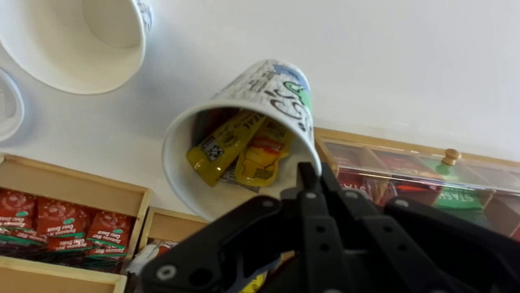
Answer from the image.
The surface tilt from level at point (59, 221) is 68 deg.
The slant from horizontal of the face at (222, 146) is 20 deg.
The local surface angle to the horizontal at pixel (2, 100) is 9 deg.
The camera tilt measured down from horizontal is 61 deg.
